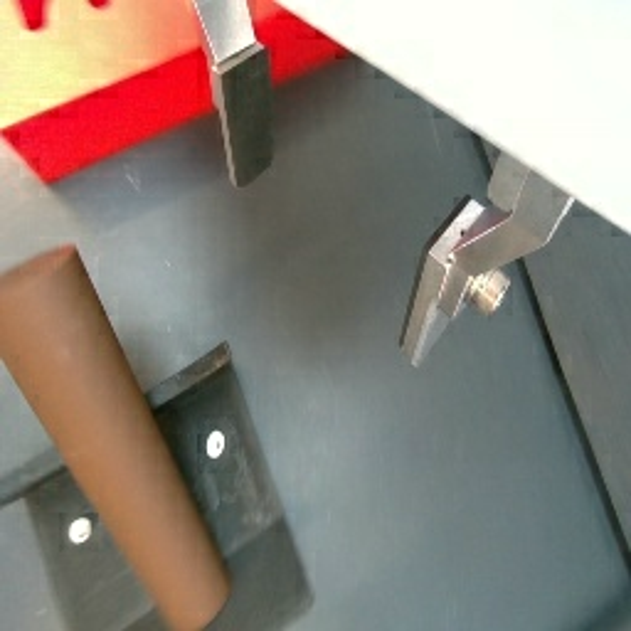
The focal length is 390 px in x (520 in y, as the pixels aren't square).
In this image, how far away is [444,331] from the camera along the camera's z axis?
262 mm

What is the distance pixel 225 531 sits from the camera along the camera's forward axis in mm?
216

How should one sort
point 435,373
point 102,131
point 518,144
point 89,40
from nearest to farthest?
point 518,144 < point 89,40 < point 102,131 < point 435,373

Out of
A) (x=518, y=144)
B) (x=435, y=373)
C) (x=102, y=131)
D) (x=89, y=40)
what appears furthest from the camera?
(x=435, y=373)

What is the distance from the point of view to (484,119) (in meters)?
0.07

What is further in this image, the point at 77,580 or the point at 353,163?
the point at 353,163

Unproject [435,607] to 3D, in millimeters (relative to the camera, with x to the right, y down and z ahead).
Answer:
(80, 138, 240)

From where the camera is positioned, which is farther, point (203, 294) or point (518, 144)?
point (203, 294)

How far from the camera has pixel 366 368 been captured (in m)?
0.25

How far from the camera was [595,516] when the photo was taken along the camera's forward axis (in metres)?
0.27

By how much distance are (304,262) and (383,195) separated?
67 millimetres

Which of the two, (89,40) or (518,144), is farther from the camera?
(89,40)

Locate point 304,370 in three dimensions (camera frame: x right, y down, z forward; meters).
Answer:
(-0.002, 0.026, 0.241)

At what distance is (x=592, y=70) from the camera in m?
0.06

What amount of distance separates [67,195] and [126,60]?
0.250ft

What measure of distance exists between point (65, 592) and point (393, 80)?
0.31 m

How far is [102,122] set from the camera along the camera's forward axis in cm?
20.8

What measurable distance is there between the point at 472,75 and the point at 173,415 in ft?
0.65

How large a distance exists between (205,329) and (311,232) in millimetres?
82

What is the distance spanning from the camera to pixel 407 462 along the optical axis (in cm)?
24.7

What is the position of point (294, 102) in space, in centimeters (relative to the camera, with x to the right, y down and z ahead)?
(-0.9, -10.9, 26.0)

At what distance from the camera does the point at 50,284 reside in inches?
4.68

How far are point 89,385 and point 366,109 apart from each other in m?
0.22
